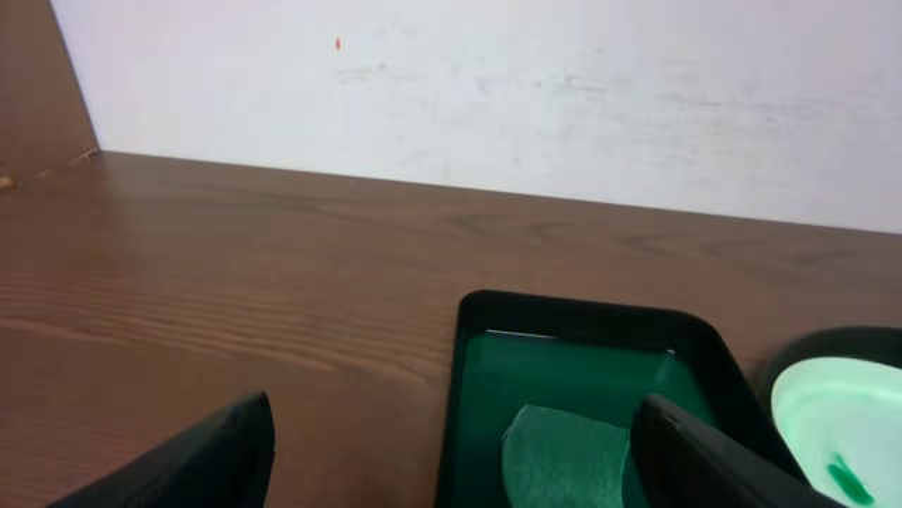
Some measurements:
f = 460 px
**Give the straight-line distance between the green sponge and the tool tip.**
Something like 17.3 cm.

